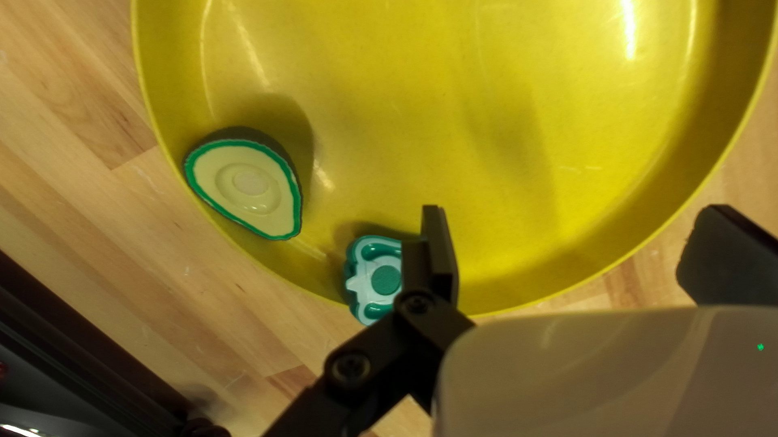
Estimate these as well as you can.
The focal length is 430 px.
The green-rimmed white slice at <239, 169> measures 5.2 cm across.
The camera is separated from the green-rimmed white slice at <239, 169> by 19.3 cm.
